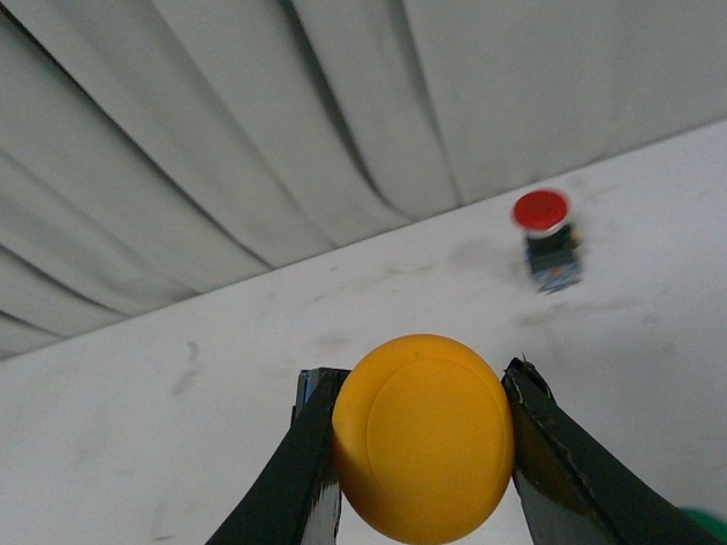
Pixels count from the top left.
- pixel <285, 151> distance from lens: 38.6 cm
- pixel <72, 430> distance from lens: 51.6 cm
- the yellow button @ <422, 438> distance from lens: 8.2 cm
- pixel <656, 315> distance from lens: 31.0 cm
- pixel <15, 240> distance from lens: 48.0 cm
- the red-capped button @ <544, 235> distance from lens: 31.8 cm
